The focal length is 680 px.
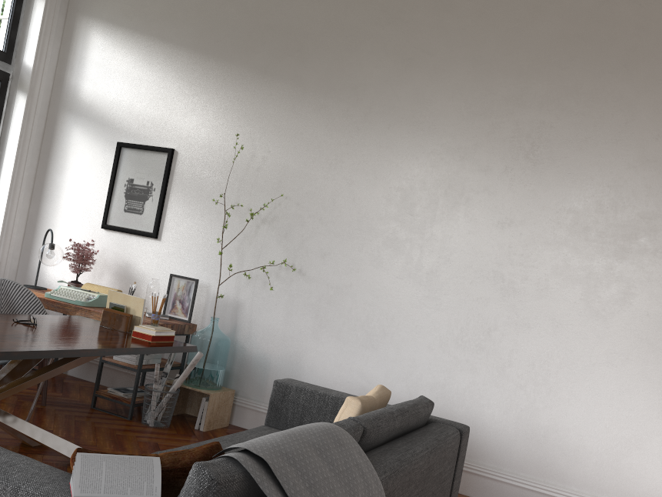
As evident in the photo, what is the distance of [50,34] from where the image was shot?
670 centimetres

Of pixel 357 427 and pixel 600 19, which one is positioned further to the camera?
pixel 600 19

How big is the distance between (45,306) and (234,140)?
2050 millimetres

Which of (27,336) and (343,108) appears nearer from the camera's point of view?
(27,336)

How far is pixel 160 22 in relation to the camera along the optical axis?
251 inches

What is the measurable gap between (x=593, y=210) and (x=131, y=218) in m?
3.94

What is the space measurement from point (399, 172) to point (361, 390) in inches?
66.8

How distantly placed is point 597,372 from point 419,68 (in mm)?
2608

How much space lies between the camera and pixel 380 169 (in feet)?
17.5

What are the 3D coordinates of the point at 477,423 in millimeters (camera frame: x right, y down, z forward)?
(1050, 1251, 4800)

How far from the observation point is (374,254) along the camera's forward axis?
5266mm

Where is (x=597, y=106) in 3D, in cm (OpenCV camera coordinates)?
(185, -98, 472)

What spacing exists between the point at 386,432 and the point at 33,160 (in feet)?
16.9

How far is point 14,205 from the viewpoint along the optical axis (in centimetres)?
661

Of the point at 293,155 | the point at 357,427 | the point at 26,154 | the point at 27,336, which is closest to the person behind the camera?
the point at 357,427

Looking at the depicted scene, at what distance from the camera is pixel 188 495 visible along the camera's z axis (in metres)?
1.84

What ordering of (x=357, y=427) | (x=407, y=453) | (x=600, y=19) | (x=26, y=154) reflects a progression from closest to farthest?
(x=357, y=427)
(x=407, y=453)
(x=600, y=19)
(x=26, y=154)

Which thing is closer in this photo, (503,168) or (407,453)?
(407,453)

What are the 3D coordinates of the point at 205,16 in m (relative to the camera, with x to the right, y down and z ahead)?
(-1.11, -2.05, 6.18)

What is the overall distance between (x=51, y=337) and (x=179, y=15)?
3.70m

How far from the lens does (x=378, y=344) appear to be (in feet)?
17.0

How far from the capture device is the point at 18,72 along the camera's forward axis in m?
6.71

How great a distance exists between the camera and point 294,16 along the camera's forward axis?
19.0 ft
